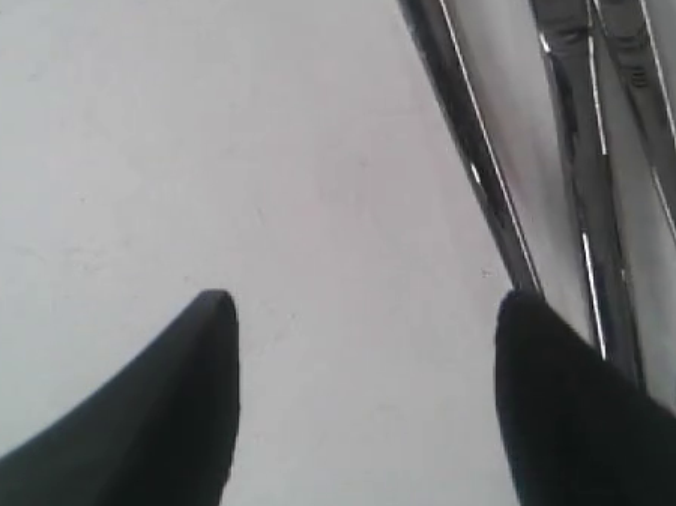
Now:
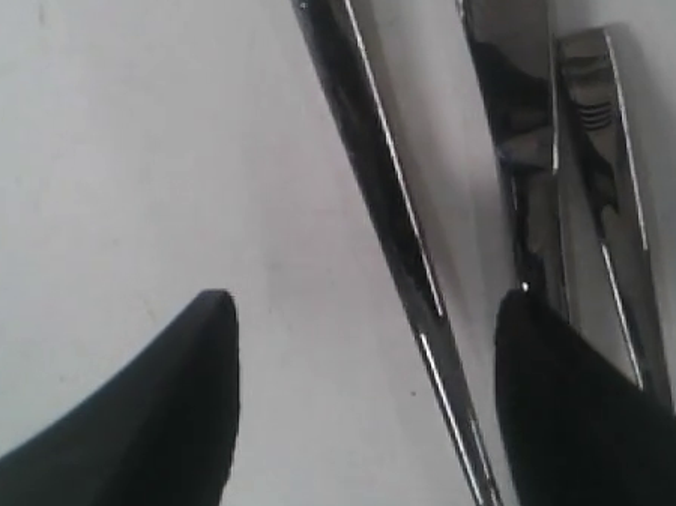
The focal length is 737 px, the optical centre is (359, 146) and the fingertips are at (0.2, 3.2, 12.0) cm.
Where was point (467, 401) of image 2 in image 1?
[530, 278]
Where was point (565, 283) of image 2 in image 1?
[605, 160]
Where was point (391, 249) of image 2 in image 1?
[459, 139]
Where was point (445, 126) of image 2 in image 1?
[498, 28]
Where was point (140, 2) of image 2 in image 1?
out of view
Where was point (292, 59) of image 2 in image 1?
out of view
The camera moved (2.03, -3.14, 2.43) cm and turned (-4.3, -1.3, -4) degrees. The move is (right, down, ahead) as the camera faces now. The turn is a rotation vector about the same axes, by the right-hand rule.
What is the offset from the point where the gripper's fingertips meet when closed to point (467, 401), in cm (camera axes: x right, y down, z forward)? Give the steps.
Same point in image 1: (530, 278)
Lens distortion: small
Without the rotation = (530, 278) rotated by (4.3, 1.3, 4) degrees = (538, 234)
Parallax in y = 234 - 401 = -167 px
Pixels from centre = 234 - 146 = 88 px
Depth = (focal length * move down - pixels from centre * move ahead) / parallax = (737 * (-3.14) - 88 * 2.43) / (-167) = (-2314.18 - 213.84) / (-167) = -2528.02 / (-167) = 15.1 cm
Right of the camera = (x - centre x) * depth / focal length = (467 - 359) * 15.1 / 737 = 2.2 cm
Down from the camera = (y - centre y) * depth / focal length = (401 - 146) * 15.1 / 737 = 5.2 cm
From the fingertips = (right, down, depth) - fingertips = (2.2, 5.2, 15.1) - (0.2, 3.2, 12.0) = (2.0, 2.0, 3.1) cm
Would closing now pinch that exact spot? no
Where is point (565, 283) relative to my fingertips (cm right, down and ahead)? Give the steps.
Same point in image 1: (605, 160)
Lens distortion: small
Without the rotation = (605, 160) rotated by (4.3, 1.3, 4) degrees = (624, 122)
Parallax in y = 122 - 283 = -161 px
Pixels from centre = 122 - 146 = -24 px
Depth = (focal length * move down - pixels from centre * move ahead) / parallax = (737 * (-3.14) - (-24) * 2.43) / (-161) = (-2314.18 - (-58.32)) / (-161) = -2255.86 / (-161) = 14.0 cm
Right of the camera = (x - centre x) * depth / focal length = (565 - 359) * 14.0 / 737 = 3.9 cm
Down from the camera = (y - centre y) * depth / focal length = (283 - 146) * 14.0 / 737 = 2.6 cm
From the fingertips = (right, down, depth) - fingertips = (3.9, 2.6, 14.0) - (0.2, 3.2, 12.0) = (3.7, -0.6, 2.0) cm
Would closing now pinch that exact spot? no
